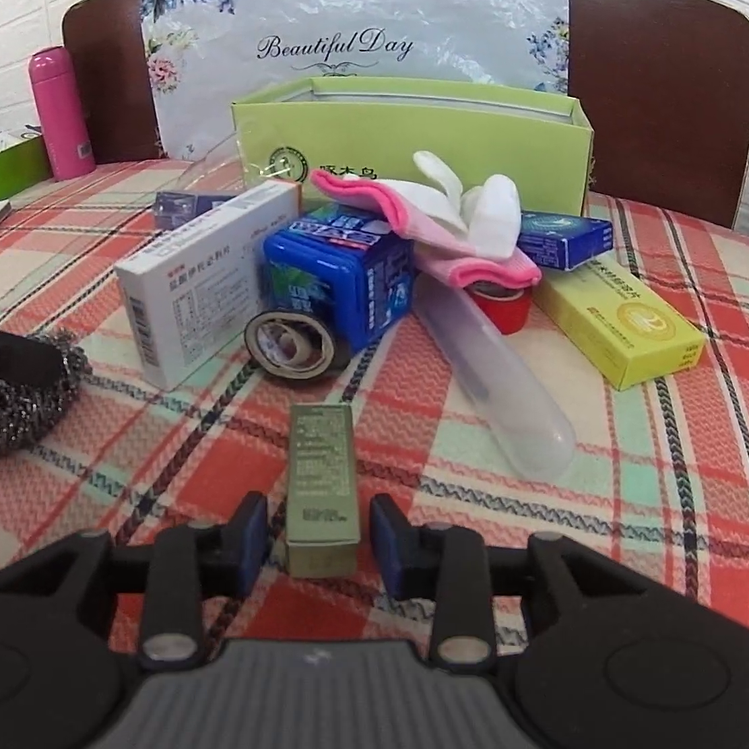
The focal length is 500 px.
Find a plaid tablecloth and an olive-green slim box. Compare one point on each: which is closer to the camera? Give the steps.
Plaid tablecloth: at (653, 471), depth: about 17.5 cm
Olive-green slim box: at (321, 485), depth: about 14.0 cm
Depths: 14.0 < 17.5
Answer: olive-green slim box
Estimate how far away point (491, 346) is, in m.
0.211
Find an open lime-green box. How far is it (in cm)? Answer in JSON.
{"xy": [417, 140], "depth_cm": 32.4}
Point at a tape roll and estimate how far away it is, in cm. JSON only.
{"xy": [290, 342], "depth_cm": 23.0}
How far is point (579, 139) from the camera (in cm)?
27.3
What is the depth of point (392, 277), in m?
0.235
